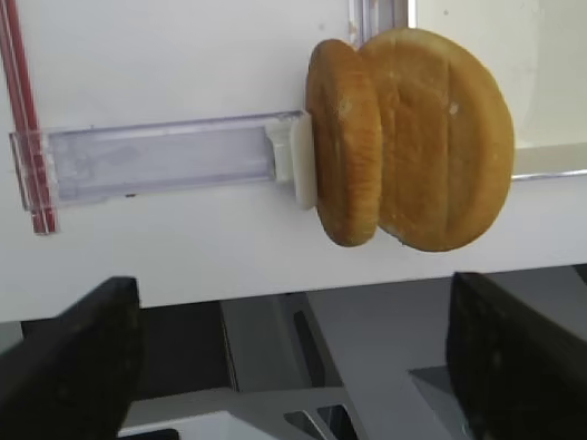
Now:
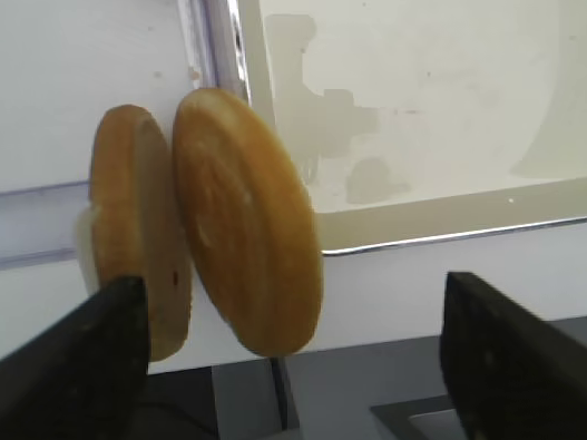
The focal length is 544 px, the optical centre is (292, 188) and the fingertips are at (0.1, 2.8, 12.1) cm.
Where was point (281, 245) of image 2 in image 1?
[489, 142]
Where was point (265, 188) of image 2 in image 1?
[478, 97]
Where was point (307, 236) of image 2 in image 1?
[511, 136]
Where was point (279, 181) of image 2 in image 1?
[491, 91]
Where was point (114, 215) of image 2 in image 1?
[365, 111]
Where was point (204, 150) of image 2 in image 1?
[395, 79]
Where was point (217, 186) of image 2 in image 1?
[407, 107]
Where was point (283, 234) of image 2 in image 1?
[492, 133]
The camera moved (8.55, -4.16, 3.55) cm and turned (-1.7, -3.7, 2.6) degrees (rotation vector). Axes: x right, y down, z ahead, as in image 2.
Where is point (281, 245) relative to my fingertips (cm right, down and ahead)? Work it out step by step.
Match in image 1: (489, 142)
Lens distortion: small
With the camera's turn undone = (489, 142) rotated by (1.7, 3.7, -2.6) degrees = (528, 114)
Parallax in x = 528 − 281 = 247 px
Pixels from centre = 528 − 292 = 236 px
Depth = (focal length × move right − pixels from centre × move ahead) ÷ parallax = (544 × 8.55 − 236 × 3.55) ÷ 247 = (4651.2 − 837.8) ÷ 247 = 3813.4 ÷ 247 = 15.4 cm
Right of the camera = (x − centre x) × depth ÷ focal length = (281 − 292) × 15.4 ÷ 544 = -0.3 cm
Down from the camera = (y − centre y) × depth ÷ focal length = (245 − 188) × 15.4 ÷ 544 = 1.6 cm
From the fingertips = (right, down, depth) − fingertips = (-0.3, 1.6, 15.4) − (0.1, 2.8, 12.1) = (-0.4, -1.2, 3.3) cm
Would closing now pinch that exact spot? no
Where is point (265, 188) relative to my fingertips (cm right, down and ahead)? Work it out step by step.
Match in image 1: (478, 97)
Lens distortion: small
With the camera's turn undone = (478, 97) rotated by (1.7, 3.7, -2.6) degrees = (514, 68)
Parallax in x = 514 − 265 = 249 px
Pixels from centre = 514 − 292 = 222 px
Depth = (focal length × move right − pixels from centre × move ahead) ÷ parallax = (544 × 8.55 − 222 × 3.55) ÷ 249 = (4651.2 − 788.1) ÷ 249 = 3863.1 ÷ 249 = 15.5 cm
Right of the camera = (x − centre x) × depth ÷ focal length = (265 − 292) × 15.5 ÷ 544 = -0.8 cm
Down from the camera = (y − centre y) × depth ÷ focal length = (188 − 188) × 15.5 ÷ 544 = 0.0 cm
From the fingertips = (right, down, depth) − fingertips = (-0.8, 0.0, 15.5) − (0.1, 2.8, 12.1) = (-0.9, -2.8, 3.4) cm
Would closing now pinch that exact spot? no
